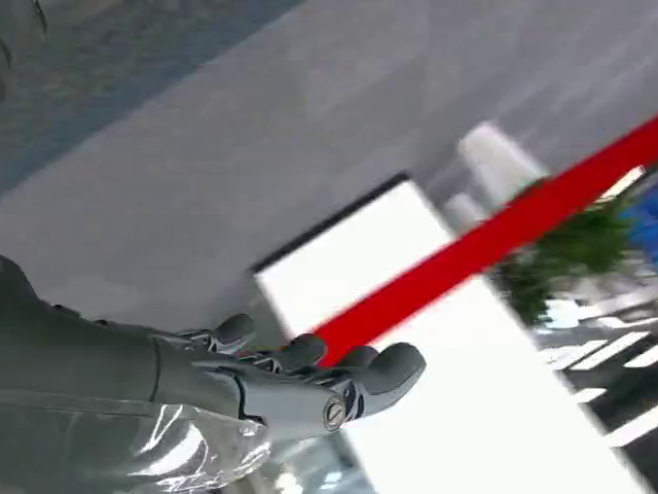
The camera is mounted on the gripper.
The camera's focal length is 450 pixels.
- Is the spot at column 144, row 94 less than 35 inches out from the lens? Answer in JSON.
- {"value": false}
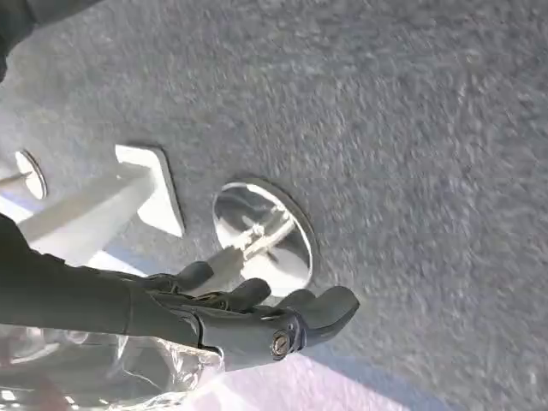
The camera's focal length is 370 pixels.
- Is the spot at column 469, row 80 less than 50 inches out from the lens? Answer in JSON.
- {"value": true}
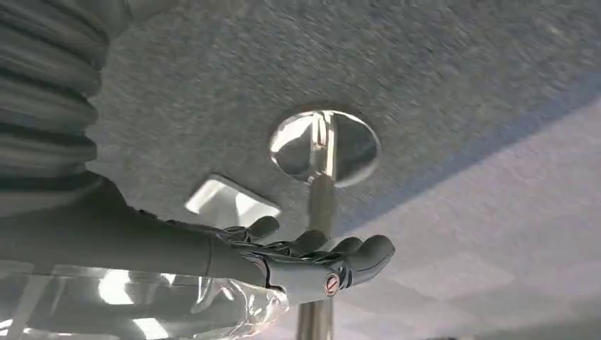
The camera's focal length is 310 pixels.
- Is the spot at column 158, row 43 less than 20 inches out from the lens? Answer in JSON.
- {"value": false}
